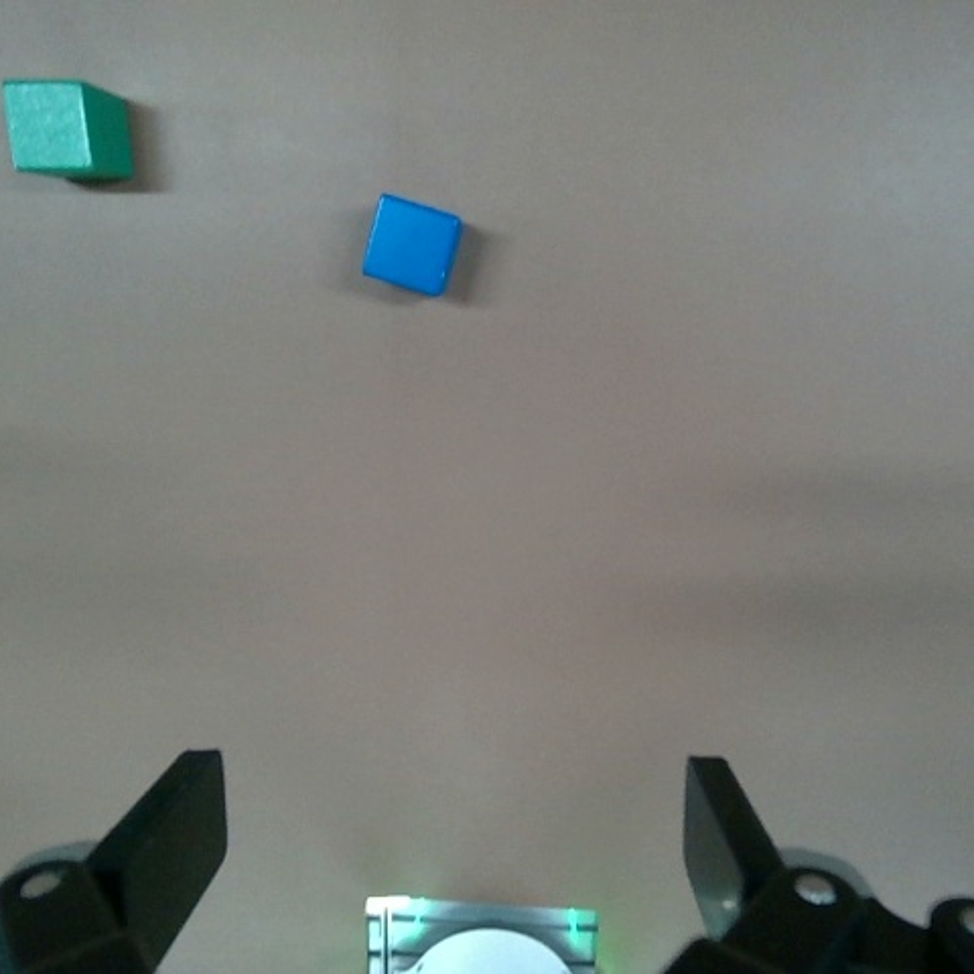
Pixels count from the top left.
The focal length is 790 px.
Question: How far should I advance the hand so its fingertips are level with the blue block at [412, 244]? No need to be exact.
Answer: Estimated 33 centimetres.

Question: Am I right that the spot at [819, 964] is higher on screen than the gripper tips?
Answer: No.

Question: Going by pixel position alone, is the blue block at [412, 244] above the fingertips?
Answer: Yes.

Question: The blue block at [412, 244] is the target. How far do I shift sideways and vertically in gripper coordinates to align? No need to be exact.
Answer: Move the gripper 5 centimetres to the left and 17 centimetres up.

